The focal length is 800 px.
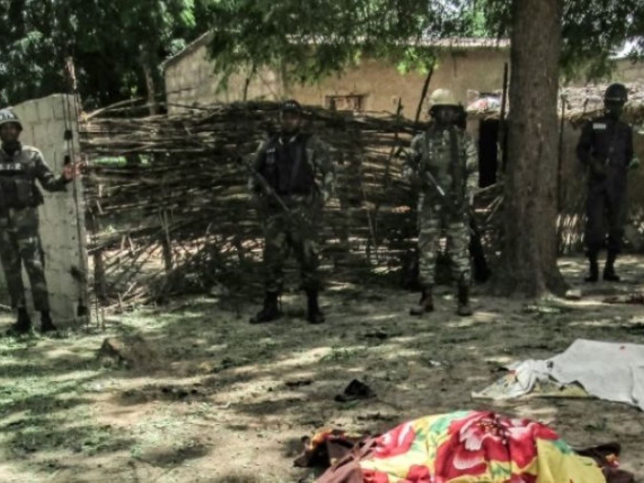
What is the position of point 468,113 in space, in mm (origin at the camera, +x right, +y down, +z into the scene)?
(2461, -2152, 13388)

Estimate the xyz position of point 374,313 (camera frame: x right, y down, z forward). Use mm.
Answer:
(473, 648, 7203)

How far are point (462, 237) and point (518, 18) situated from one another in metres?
2.17

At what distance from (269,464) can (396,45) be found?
720 centimetres

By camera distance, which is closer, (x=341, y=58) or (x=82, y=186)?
(x=82, y=186)

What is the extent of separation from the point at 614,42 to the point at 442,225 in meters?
4.35

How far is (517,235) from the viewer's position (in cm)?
740

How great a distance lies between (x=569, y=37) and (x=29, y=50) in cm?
1235

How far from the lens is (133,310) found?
7.64 metres

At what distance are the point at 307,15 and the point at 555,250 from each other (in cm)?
323

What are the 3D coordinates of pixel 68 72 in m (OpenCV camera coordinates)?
(-2.22, -1.48, 6.99)

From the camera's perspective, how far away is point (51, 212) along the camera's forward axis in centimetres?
765

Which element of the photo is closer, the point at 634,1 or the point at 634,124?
the point at 634,1

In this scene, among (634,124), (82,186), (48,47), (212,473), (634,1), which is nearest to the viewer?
(212,473)

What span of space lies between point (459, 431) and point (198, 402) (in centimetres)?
219

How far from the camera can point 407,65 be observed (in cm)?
1099

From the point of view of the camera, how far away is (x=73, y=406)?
15.7 ft

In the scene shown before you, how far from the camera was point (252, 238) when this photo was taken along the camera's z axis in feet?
26.5

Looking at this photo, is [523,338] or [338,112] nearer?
[523,338]

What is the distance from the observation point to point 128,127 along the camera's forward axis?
7533 mm

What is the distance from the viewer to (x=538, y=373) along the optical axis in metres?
4.66

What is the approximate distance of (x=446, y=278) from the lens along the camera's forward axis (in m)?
8.53

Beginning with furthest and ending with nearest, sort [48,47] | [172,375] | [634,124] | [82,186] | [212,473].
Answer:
[48,47], [634,124], [82,186], [172,375], [212,473]
